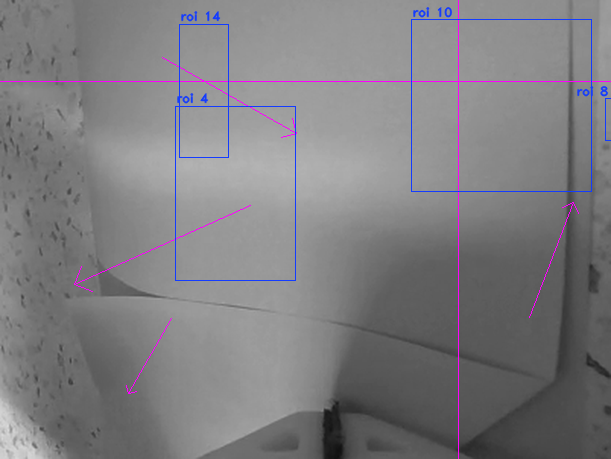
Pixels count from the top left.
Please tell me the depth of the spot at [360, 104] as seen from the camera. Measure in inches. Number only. 3.3
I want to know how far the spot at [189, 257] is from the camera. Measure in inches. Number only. 4.4
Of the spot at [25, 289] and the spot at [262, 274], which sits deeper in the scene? spot at [25, 289]
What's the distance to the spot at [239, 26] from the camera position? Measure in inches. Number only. 3.7
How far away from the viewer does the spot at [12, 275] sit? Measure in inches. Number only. 6.4
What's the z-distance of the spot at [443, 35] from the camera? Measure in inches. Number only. 2.9
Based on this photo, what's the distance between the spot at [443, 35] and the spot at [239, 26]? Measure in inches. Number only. 1.4
